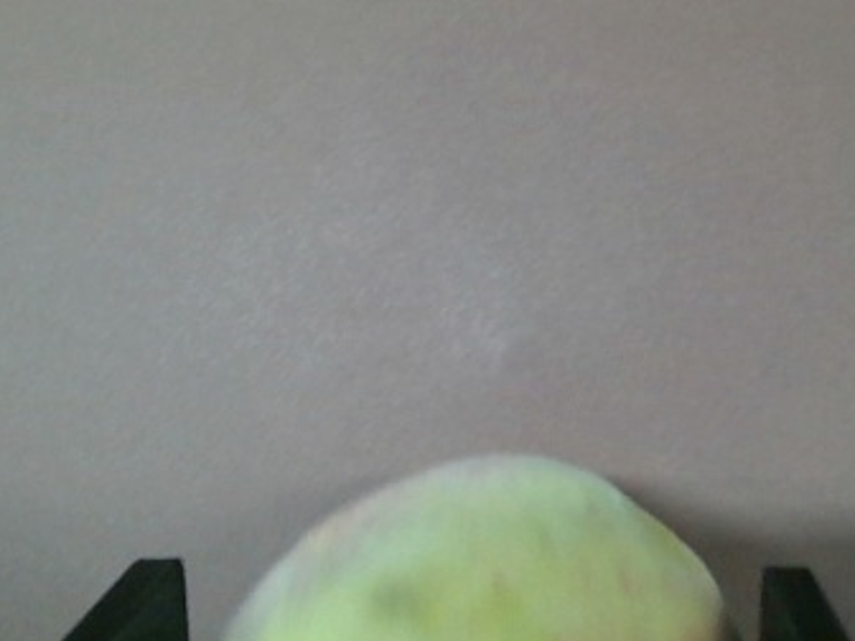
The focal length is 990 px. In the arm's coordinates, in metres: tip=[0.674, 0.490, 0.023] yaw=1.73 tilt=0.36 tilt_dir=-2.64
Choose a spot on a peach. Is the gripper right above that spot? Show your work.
Peach: pixel (466, 634)
Spot straight below the gripper: (483, 588)
Offset right in the picture ≈ 0.005 m
Offset up in the picture ≈ -0.001 m
Picture right, in the arm's axes = (cos(yaw), sin(yaw)) = (cos(1.73), sin(1.73)) = (-0.159, 0.987)
Picture up, in the arm's axes = (-sin(yaw), cos(yaw)) = (-0.987, -0.159)
Move = offset right × picture right + offset up × picture up = 0.005 × (-0.159, 0.987) + (-0.001) × (-0.987, -0.159) = (0.000, 0.005) m
New position = tip + move = (0.674, 0.490) + (0.000, 0.005) = (0.674, 0.495) m
Distance to move = √(0.000² + 0.005²) = 0.005 m
Lined up (within 0.02 m)? 0.005 < 0.02, so yes
